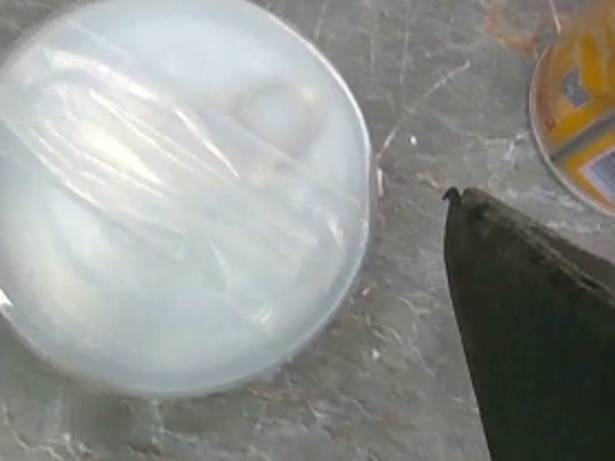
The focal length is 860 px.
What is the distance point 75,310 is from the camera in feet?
0.469

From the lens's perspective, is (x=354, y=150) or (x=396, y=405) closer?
(x=354, y=150)

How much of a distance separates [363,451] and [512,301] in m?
0.117

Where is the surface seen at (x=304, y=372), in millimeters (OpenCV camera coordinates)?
(-1, 36, 232)

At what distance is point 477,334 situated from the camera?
0.461ft

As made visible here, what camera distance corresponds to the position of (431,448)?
23.4 centimetres

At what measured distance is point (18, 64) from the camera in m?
0.149

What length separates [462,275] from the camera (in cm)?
14.7

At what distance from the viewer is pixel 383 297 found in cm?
23.9

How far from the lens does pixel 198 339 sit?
0.145m

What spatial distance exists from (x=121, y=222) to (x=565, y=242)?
0.232 ft

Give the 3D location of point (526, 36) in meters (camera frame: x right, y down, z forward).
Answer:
(0.065, -0.058, 0.259)

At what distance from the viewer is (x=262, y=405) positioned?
0.229m

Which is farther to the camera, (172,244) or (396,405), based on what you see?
(396,405)

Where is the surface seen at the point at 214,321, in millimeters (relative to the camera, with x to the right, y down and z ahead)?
(-16, 15, 146)

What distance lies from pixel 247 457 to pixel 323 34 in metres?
0.120

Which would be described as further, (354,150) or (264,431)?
(264,431)

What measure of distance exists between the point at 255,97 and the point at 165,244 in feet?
0.104

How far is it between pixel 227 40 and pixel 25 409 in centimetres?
11.8

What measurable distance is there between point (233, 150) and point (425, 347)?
10.7cm

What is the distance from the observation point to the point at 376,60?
0.824 ft
